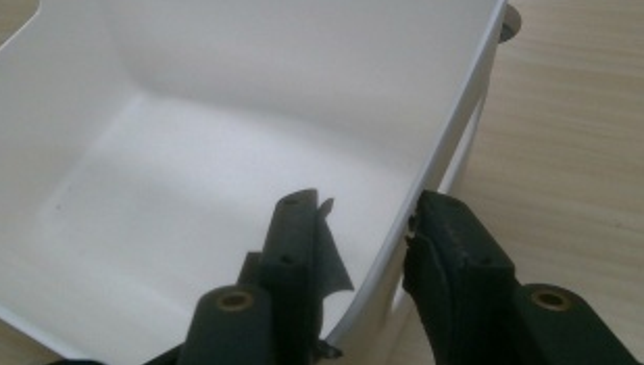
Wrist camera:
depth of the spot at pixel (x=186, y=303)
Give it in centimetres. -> It's about 24.3 centimetres away.
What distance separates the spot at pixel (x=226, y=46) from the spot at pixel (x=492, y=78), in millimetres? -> It's about 172 millimetres.
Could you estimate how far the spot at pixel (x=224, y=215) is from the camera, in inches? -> Around 10.5 inches.
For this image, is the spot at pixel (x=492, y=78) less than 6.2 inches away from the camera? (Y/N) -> N
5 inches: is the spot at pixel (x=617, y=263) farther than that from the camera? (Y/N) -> Y
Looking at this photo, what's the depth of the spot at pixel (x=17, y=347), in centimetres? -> Roughly 25.1 centimetres.
